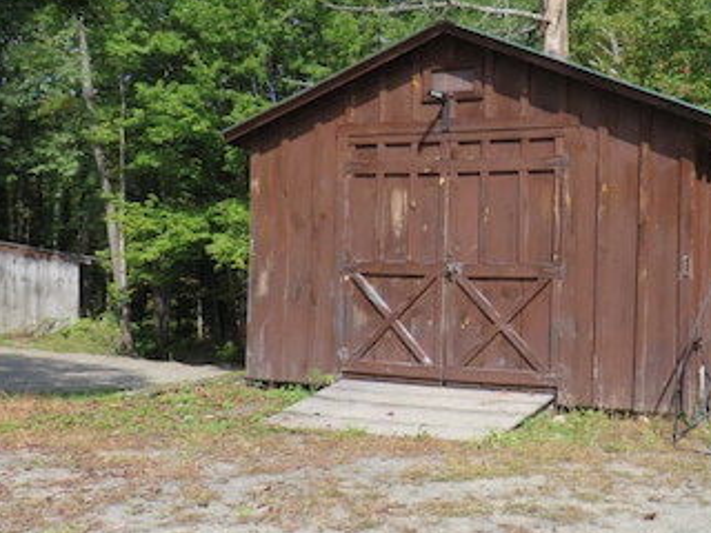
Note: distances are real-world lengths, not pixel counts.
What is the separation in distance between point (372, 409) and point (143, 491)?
3.00 m

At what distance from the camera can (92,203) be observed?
1160 inches

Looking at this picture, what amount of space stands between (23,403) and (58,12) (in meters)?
4.81

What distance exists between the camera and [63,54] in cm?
2317

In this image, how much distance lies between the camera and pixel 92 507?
5251 mm

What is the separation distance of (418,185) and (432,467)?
3634 mm

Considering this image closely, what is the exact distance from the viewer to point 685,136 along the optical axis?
759 cm

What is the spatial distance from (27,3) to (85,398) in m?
4.33

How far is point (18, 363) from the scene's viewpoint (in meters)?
16.9

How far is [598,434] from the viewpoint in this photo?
7.37m

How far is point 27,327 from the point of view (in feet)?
77.3

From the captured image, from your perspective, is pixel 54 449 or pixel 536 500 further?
pixel 54 449

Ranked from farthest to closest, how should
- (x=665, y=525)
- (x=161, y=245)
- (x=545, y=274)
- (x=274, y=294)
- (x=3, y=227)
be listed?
(x=3, y=227)
(x=161, y=245)
(x=274, y=294)
(x=545, y=274)
(x=665, y=525)

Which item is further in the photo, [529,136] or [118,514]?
[529,136]

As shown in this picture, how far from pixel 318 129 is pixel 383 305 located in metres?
2.05

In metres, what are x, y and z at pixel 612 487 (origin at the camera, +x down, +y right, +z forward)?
(1.42, 1.64, 5.51)

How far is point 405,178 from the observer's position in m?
9.16

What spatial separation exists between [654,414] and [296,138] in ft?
15.8

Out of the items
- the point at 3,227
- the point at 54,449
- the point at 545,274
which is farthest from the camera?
the point at 3,227

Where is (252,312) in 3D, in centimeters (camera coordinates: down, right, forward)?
(51, -112, 1021)

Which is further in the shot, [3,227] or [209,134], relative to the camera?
[3,227]

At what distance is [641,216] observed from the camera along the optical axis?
7820 mm

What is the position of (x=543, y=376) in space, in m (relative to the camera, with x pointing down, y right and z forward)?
(1.05, 1.79, 8.31)
